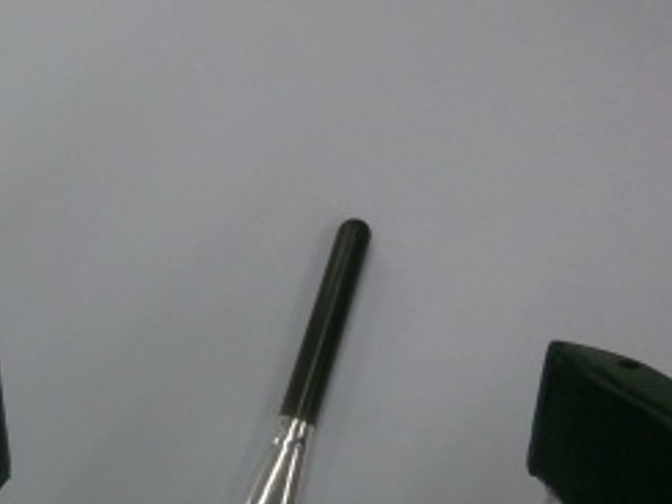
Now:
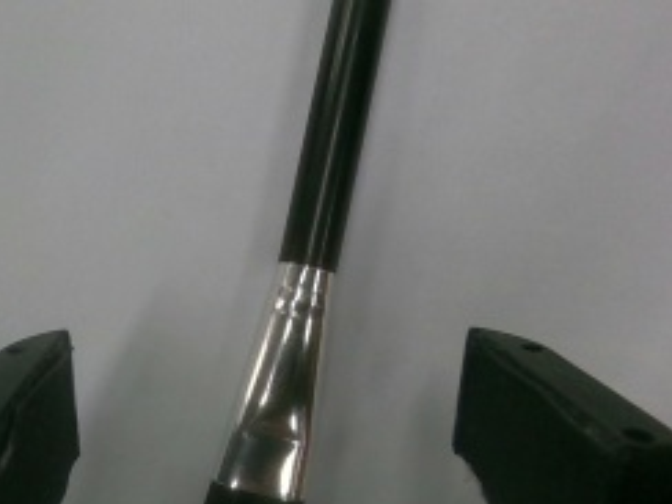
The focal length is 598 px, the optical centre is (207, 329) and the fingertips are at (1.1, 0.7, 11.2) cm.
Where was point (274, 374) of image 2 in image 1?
[269, 487]
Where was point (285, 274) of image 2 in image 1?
[281, 423]
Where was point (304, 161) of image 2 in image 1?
[302, 352]
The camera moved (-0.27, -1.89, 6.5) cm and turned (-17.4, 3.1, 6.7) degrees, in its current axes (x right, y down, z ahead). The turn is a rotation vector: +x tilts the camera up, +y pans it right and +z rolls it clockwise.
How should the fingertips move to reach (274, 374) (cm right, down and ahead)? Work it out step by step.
Same point in image 1: (269, 487)
Lens distortion: small
Without the rotation = (269, 487) rotated by (17.4, -3.1, -6.7) degrees = (242, 296)
Parallax in y = 296 − 374 = -78 px
Pixels from centre = 296 − 329 = -33 px
Depth = (focal length × move down − pixels from centre × move ahead) ÷ parallax = (598 × (-1.89) − (-33) × 6.5) ÷ (-78) = (-1130.22 − (-214.5)) ÷ (-78) = -915.72 ÷ (-78) = 11.7 cm
Right of the camera = (x − centre x) × depth ÷ focal length = (274 − 207) × 11.7 ÷ 598 = 1.3 cm
Down from the camera = (y − centre y) × depth ÷ focal length = (374 − 329) × 11.7 ÷ 598 = 0.9 cm
Offset = (right, down, depth) − fingertips = (1.3, 0.9, 11.7) − (1.1, 0.7, 11.2) = (0.2, 0.2, 0.5) cm
Would closing now pinch that exact spot? yes
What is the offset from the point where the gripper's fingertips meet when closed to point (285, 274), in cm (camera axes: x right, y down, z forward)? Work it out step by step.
Same point in image 1: (281, 423)
Lens distortion: small
Without the rotation = (281, 423) rotated by (17.4, -3.1, -6.7) degrees = (248, 233)
Parallax in y = 233 − 274 = -41 px
Pixels from centre = 233 − 329 = -96 px
Depth = (focal length × move down − pixels from centre × move ahead) ÷ parallax = (598 × (-1.89) − (-96) × 6.5) ÷ (-41) = (-1130.22 − (-624)) ÷ (-41) = -506.22 ÷ (-41) = 12.3 cm
Right of the camera = (x − centre x) × depth ÷ focal length = (285 − 207) × 12.3 ÷ 598 = 1.6 cm
Down from the camera = (y − centre y) × depth ÷ focal length = (274 − 329) × 12.3 ÷ 598 = -1.1 cm
Offset = (right, down, depth) − fingertips = (1.6, -1.1, 12.3) − (1.1, 0.7, 11.2) = (0.5, -1.8, 1.1) cm
Would closing now pinch that exact spot? no
